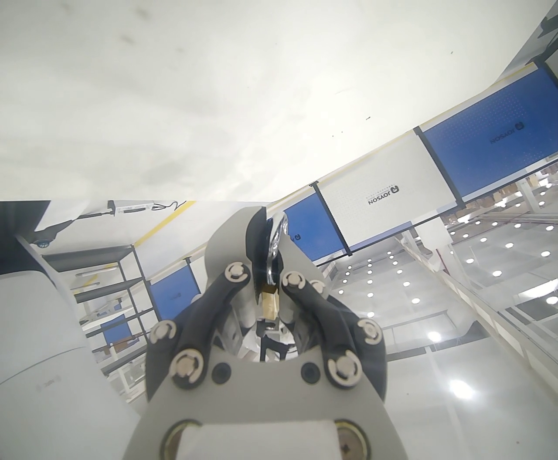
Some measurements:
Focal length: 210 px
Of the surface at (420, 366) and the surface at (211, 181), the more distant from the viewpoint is the surface at (420, 366).
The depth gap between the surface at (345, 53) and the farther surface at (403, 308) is 6.43 metres.
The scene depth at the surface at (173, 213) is 1.98 metres.
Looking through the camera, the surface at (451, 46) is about 0.23 metres away.
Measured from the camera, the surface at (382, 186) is 2.74 metres away.
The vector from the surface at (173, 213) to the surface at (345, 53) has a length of 2.06 metres.
